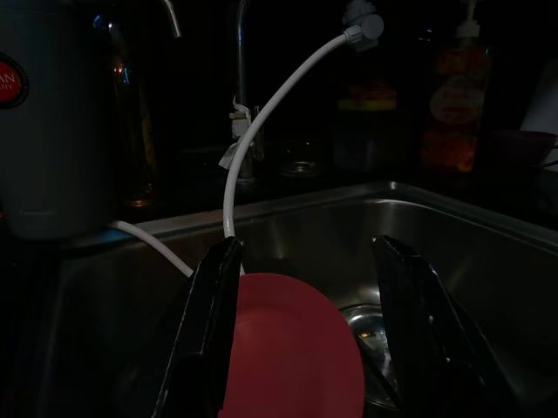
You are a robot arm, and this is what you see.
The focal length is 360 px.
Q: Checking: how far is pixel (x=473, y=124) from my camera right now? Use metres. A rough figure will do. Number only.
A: 0.57
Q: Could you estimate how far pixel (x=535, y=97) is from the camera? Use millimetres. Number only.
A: 641
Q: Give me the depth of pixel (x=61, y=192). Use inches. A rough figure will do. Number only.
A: 14
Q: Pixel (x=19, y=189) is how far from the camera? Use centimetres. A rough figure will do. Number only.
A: 34
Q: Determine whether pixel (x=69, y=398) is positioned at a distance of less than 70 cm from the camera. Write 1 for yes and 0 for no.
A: 1
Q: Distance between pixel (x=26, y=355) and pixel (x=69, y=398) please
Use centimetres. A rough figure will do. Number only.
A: 5
